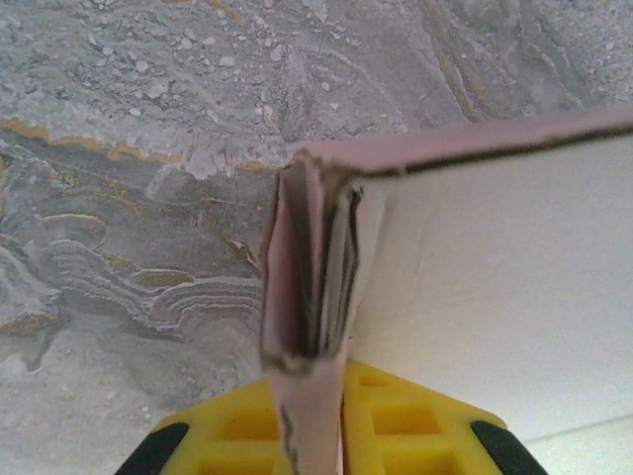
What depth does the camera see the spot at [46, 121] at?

107 millimetres

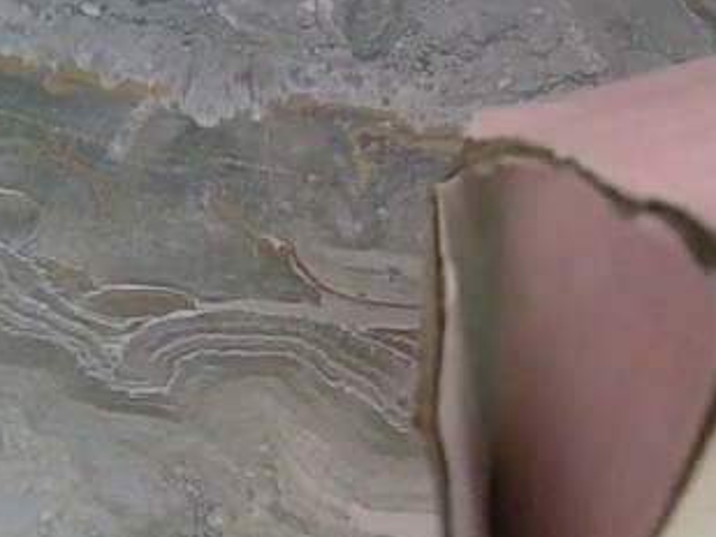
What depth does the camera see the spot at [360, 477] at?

163 millimetres

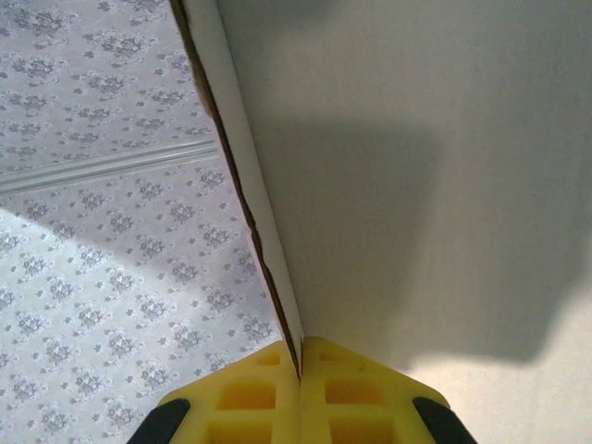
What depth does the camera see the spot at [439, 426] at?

56 millimetres

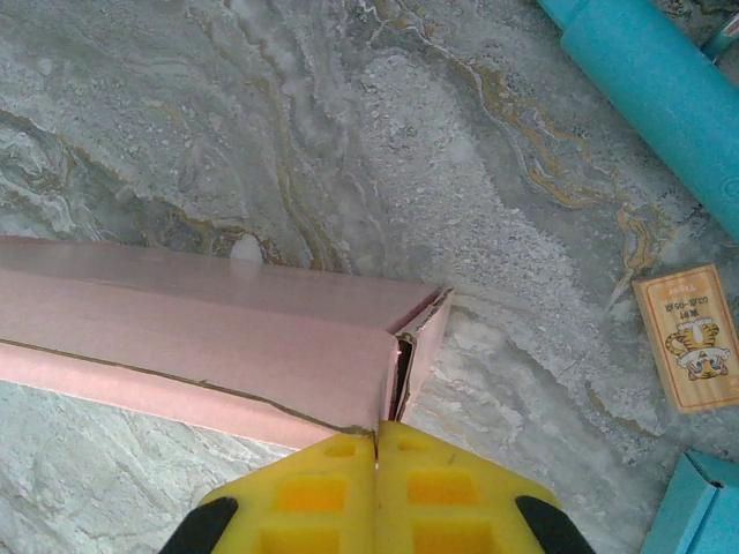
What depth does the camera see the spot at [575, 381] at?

216 millimetres

